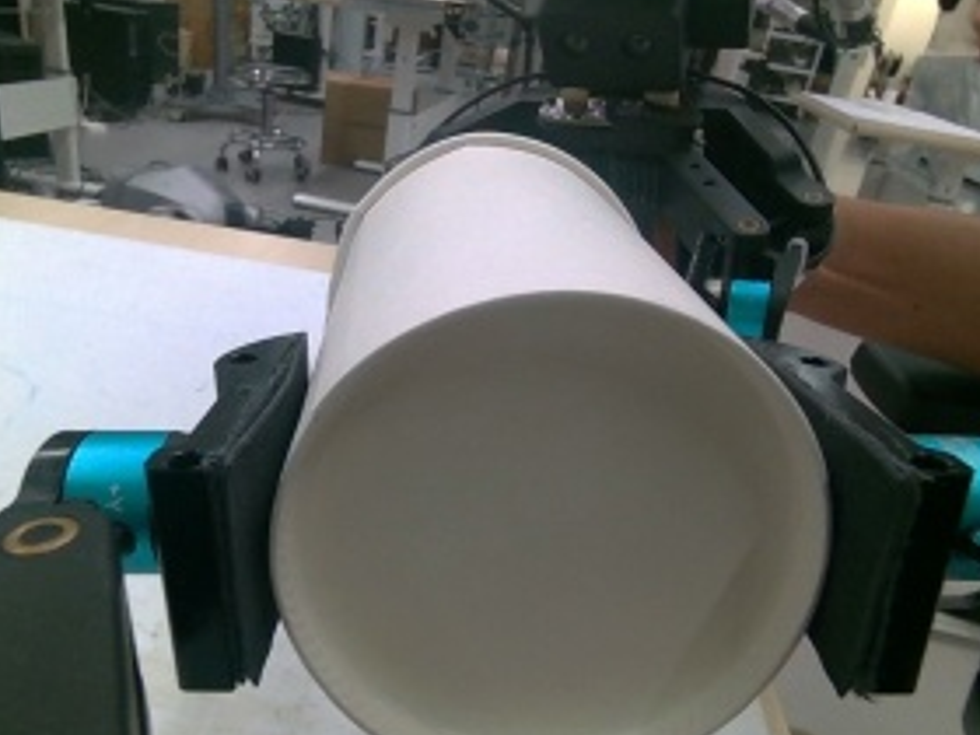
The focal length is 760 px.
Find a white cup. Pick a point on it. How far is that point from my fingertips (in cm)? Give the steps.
Where the fingertips would meet: at (516, 434), depth ≈ 11.4 cm
White cup: at (551, 526), depth ≈ 7.6 cm
Forward = object depth - fingertip depth = 7.6 - 11.4 = -3.8 cm
Right of the fingertips ≈ 0.0 cm
Down from the fingertips ≈ 0.7 cm
Total distance = √(forward² + right² + down²) = √((-3.8)² + 0.0² + 0.7²) = 3.9 cm
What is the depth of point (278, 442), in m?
0.087
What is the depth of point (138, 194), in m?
1.886
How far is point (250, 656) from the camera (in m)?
0.080
